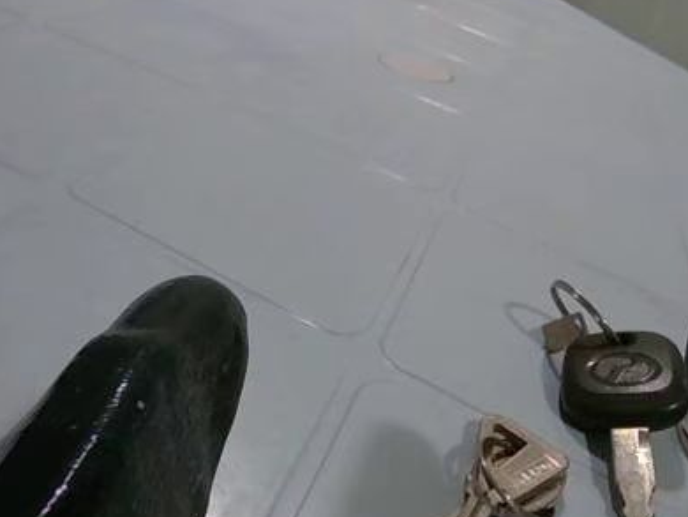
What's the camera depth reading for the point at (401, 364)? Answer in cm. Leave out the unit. 18.7
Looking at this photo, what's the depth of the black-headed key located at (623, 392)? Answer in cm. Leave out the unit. 18.6
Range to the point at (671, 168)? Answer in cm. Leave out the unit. 38.9
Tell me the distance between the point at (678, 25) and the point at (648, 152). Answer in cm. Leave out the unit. 68.4
